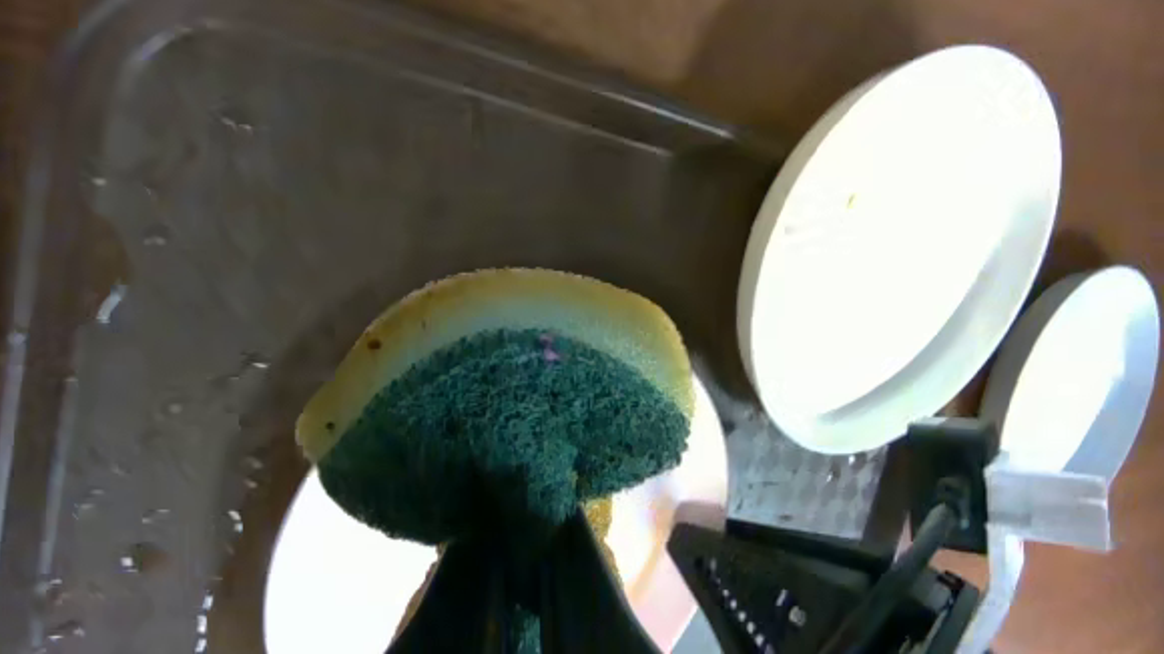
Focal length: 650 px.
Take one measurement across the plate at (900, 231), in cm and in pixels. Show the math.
Physical size: about 18.3 cm
Opposite edges: (793, 437), (1001, 50)
Size in the image = sqrt((1001 - 793)^2 + (437 - 50)^2) = 439 px
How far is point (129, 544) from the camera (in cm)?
19.8
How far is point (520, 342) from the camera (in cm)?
9.4
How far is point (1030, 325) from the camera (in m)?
0.381
